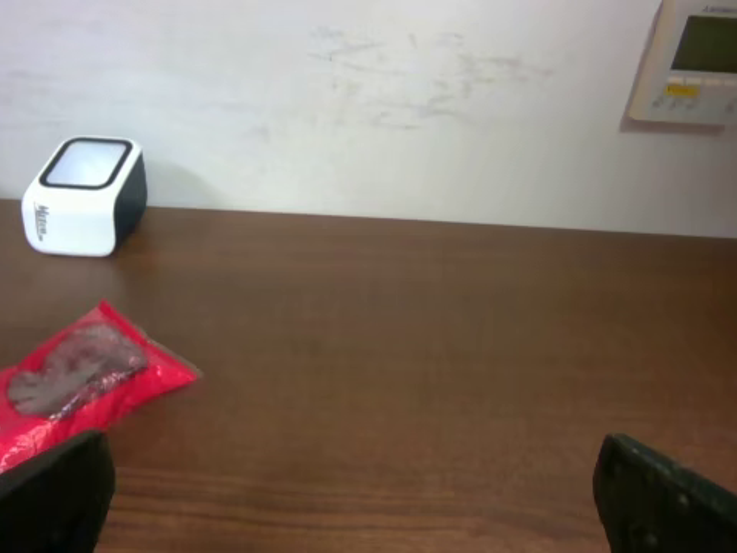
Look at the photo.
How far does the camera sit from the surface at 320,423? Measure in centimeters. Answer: Roughly 32.7 cm.
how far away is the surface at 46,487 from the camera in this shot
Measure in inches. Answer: Roughly 2.9 in.
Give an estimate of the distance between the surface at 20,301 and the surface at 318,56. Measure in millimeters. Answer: Roughly 379 mm.
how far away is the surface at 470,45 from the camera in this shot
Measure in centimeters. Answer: Roughly 54.0 cm.
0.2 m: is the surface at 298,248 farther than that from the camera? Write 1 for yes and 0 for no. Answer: 1
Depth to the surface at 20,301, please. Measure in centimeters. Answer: Roughly 41.7 cm.
